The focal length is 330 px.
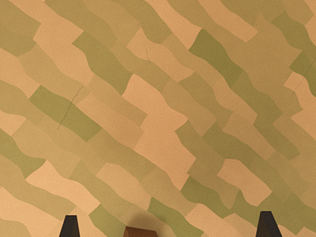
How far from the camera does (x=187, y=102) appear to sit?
191 mm

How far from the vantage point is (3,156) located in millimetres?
172

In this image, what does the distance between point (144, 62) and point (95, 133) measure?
48mm

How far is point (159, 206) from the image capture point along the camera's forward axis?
19.3cm

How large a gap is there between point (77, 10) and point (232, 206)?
14.6 centimetres

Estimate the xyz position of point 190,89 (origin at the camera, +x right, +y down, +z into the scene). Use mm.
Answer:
(19, -17, 190)

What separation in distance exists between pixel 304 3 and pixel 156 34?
9.6 cm

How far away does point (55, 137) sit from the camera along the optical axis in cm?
17.7

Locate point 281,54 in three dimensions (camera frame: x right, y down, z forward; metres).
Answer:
(0.076, -0.040, 0.201)

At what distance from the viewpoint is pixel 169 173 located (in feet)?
0.632

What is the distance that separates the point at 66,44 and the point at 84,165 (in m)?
0.065

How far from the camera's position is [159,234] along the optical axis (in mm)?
195

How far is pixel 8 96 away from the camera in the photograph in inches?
6.69

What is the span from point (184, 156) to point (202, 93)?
0.039 meters

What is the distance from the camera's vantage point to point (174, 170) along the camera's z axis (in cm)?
19.3

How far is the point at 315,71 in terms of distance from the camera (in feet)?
0.679

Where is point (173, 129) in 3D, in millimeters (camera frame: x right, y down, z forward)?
(9, 6, 190)

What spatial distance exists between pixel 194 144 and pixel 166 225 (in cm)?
5.2
